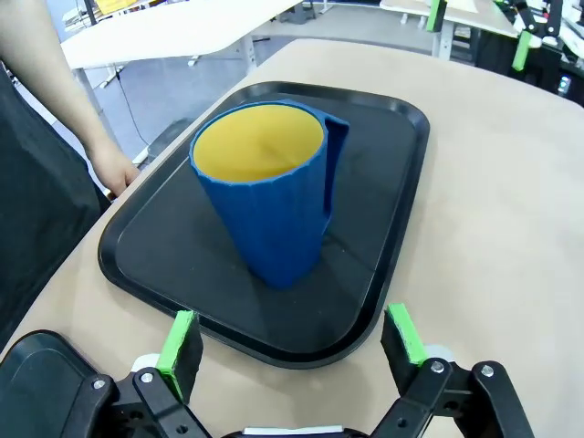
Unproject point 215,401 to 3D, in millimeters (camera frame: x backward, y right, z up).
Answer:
(-201, -52, -121)

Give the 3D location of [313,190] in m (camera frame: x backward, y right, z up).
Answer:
(-0.185, 0.012, 0.019)

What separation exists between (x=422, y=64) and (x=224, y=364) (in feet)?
1.73

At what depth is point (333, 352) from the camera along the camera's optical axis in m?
0.21

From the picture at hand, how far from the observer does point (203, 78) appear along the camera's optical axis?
8.218 ft

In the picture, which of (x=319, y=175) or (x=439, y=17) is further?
(x=439, y=17)

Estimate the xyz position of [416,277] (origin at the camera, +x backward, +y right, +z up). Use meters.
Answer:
(-0.246, 0.099, -0.042)

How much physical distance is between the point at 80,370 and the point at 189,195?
0.649 feet

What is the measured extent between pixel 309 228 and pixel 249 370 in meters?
0.11

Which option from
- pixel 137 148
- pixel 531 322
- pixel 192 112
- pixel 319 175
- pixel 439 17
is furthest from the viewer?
pixel 192 112

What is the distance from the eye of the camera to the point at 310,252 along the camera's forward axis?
9.20 inches

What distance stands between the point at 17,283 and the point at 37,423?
153 mm

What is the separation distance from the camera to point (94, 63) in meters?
0.79

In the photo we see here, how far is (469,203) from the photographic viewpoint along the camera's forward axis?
28.8 cm

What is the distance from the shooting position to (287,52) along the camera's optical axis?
545 millimetres

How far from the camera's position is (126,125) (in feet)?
7.11

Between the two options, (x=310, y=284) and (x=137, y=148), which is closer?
(x=310, y=284)

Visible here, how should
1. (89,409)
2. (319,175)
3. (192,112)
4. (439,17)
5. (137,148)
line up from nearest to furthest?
(89,409) < (319,175) < (439,17) < (137,148) < (192,112)

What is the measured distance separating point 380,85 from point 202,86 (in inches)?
91.10

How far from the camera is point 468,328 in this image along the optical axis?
21.3 centimetres

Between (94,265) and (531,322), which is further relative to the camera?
(94,265)

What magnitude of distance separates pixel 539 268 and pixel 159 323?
32.8 cm

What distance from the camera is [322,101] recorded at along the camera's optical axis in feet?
1.36
